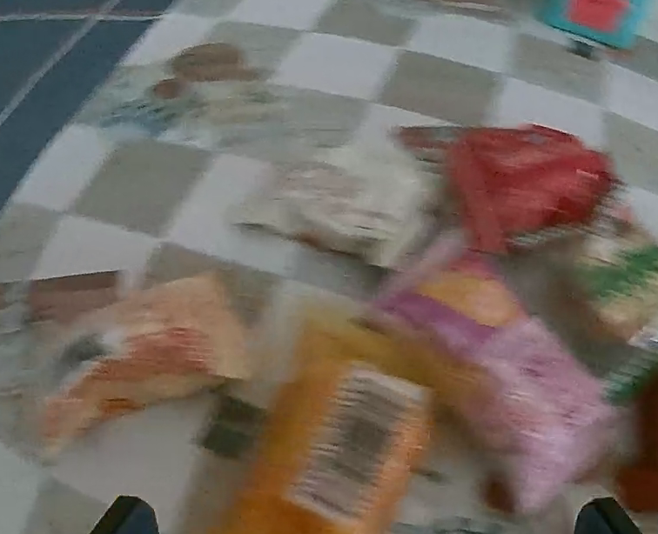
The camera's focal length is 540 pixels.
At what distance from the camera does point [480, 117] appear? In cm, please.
I'd say 28.7 centimeters.
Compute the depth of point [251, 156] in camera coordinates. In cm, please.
Depth: 27.8 centimeters.
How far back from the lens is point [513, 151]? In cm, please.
About 22.9 centimeters from the camera.
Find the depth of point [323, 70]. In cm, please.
Point [323, 70] sits about 31.4 centimeters away.
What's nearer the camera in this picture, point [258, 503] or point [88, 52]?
Point [258, 503] is closer to the camera.
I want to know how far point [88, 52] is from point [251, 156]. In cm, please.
Around 18.9 centimeters.
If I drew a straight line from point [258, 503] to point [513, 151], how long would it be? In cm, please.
roughly 18.0 centimeters
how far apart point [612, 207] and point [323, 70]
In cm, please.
Best guess: 19.0 centimeters.
